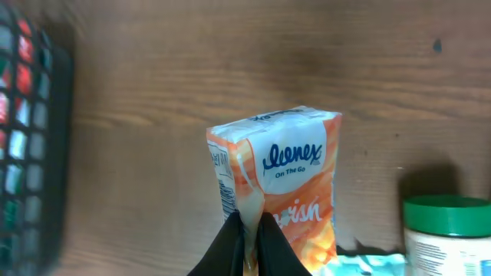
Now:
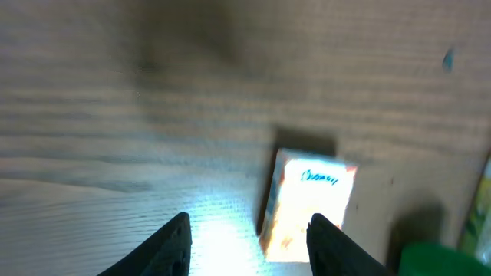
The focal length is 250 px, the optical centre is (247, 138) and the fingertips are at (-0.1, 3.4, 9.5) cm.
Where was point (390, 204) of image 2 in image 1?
[397, 156]
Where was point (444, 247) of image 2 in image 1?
[465, 197]
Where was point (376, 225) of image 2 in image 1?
[384, 172]
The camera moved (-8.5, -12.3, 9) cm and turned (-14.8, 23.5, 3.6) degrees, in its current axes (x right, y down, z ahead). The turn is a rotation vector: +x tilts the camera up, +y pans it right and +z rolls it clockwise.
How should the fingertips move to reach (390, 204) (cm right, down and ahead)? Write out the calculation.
Same point in image 1: (397, 156)
Lens distortion: small
Without the rotation = (397, 156) rotated by (14.8, -23.5, -3.6) degrees = (280, 87)
Shift in y = 87 - 204 = -117 px
Pixels from centre = 87 - 138 = -51 px
Depth = (focal length × move down - pixels from centre × move ahead) / shift = (250 × (-12.3) - (-51) × 9) / (-117) = (-3075 - (-459)) / (-117) = -2616 / (-117) = 22.4 cm
Right of the camera = (x - centre x) × depth / focal length = (390 - 247) × 22.4 / 250 = 12.8 cm
Down from the camera = (y - centre y) × depth / focal length = (204 - 138) × 22.4 / 250 = 5.9 cm
Offset = (right, down, depth) - fingertips = (12.8, 5.9, 22.4) - (-0.1, 3.4, 9.5) = (12.9, 2.5, 12.9) cm
Between the fingers? no
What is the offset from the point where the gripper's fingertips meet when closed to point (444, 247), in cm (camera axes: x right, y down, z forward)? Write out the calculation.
Same point in image 1: (465, 197)
Lens distortion: small
Without the rotation = (465, 197) rotated by (14.8, -23.5, -3.6) degrees = (325, 117)
Shift in y = 117 - 247 = -130 px
Pixels from centre = 117 - 138 = -21 px
Depth = (focal length × move down - pixels from centre × move ahead) / shift = (250 × (-12.3) - (-21) × 9) / (-130) = (-3075 - (-189)) / (-130) = -2886 / (-130) = 22.2 cm
Right of the camera ≈ 17.7 cm
Down from the camera ≈ 9.8 cm
Offset = (right, down, depth) - fingertips = (17.7, 9.8, 22.2) - (-0.1, 3.4, 9.5) = (17.8, 6.4, 12.7) cm
Between the fingers? no
